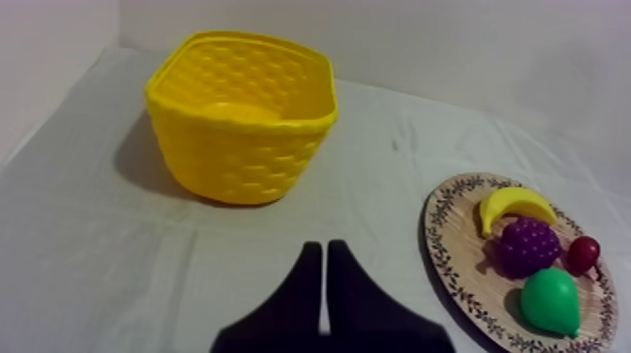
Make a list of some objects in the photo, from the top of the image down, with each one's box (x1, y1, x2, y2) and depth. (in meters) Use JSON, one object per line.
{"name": "yellow plastic basket", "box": [146, 32, 337, 205], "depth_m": 0.500}
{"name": "round patterned plate", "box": [423, 173, 618, 353], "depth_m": 0.381}
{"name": "yellow toy banana", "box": [480, 187, 557, 237], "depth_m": 0.448}
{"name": "purple toy grapes", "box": [498, 218, 562, 278], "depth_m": 0.359}
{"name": "red toy cherry", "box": [567, 236, 600, 273], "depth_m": 0.386}
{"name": "green toy fruit", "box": [520, 269, 580, 337], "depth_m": 0.301}

